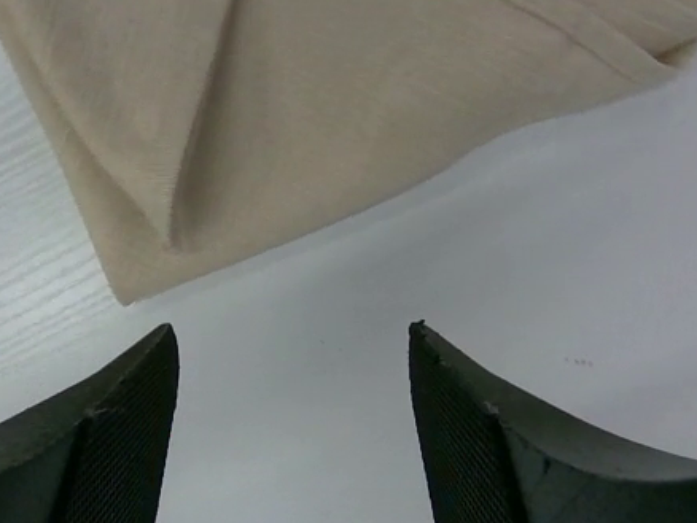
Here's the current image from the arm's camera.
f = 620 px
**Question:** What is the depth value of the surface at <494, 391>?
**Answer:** 110 millimeters

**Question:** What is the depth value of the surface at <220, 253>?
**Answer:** 230 millimeters

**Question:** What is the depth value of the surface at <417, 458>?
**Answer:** 280 millimeters

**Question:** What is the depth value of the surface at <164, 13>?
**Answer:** 205 millimeters

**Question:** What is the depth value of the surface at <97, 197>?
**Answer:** 218 millimeters

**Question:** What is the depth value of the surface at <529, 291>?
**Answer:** 268 millimeters

